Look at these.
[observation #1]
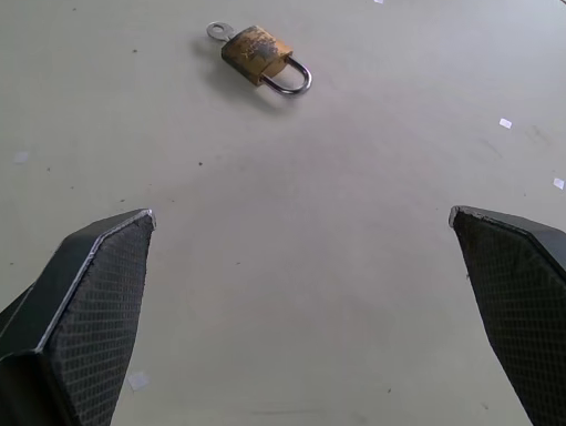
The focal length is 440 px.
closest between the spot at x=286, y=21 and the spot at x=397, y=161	spot at x=397, y=161
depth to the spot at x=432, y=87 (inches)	8
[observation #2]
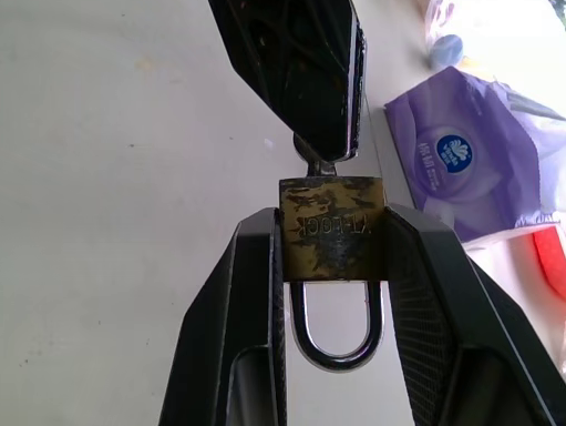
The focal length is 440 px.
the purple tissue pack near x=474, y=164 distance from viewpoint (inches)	11
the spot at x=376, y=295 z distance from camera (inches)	4
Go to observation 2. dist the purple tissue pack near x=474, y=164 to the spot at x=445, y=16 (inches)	7
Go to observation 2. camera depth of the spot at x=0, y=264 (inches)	6
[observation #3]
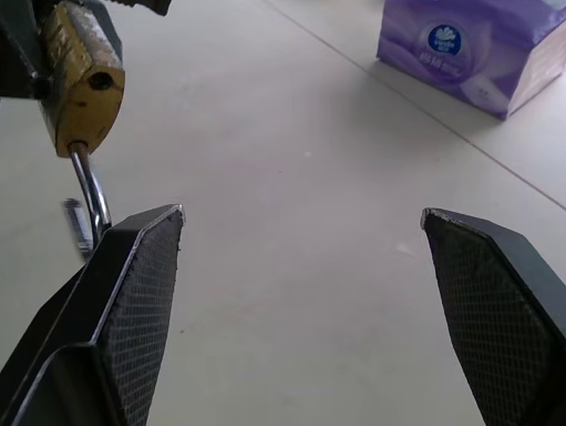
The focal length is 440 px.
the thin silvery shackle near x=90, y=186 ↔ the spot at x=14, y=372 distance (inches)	3
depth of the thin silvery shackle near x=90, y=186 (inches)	5
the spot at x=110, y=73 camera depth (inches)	4
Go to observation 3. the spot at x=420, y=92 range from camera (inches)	14
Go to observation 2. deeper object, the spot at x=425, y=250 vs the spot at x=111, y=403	spot at x=111, y=403
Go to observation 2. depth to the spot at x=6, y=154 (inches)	6
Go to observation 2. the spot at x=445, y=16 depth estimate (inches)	15
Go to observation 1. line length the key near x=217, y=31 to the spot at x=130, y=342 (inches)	7
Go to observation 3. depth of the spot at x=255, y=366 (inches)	9
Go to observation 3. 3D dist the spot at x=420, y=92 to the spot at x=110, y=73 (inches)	11
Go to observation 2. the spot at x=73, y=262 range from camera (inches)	6
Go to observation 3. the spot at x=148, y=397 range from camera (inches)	3
